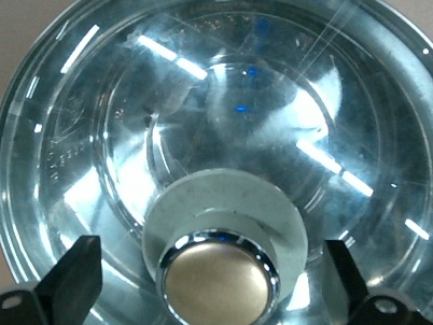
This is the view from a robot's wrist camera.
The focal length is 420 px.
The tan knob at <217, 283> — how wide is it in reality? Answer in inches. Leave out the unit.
1.5
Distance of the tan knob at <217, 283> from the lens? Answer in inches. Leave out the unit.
5.8
